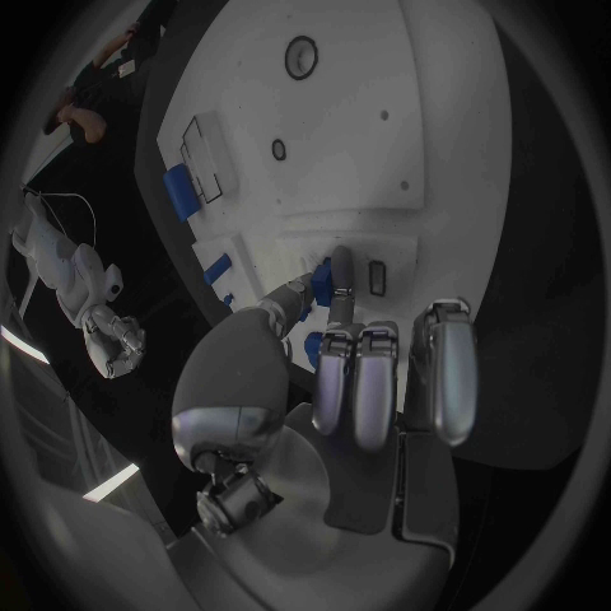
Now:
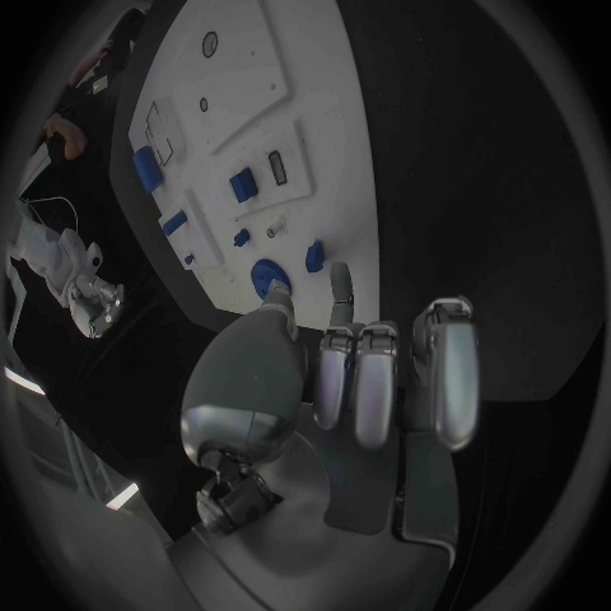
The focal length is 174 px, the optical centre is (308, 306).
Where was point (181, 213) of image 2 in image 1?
[225, 257]
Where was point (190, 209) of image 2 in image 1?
[237, 256]
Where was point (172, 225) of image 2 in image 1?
[215, 272]
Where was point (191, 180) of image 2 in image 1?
[242, 225]
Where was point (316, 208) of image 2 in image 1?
[403, 322]
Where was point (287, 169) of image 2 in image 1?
[388, 286]
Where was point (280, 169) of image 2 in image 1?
[380, 282]
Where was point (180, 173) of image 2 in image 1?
[226, 211]
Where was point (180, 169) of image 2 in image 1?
[226, 207]
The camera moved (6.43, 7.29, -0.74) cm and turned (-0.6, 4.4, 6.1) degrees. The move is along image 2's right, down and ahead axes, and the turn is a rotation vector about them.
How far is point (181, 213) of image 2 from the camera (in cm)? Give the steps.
Match in image 1: (225, 257)
Lens distortion: too large to triangulate
Depth ≈ 20.7 cm
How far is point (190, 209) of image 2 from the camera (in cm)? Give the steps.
Match in image 1: (237, 256)
Lens distortion: too large to triangulate
Depth ≈ 20.3 cm
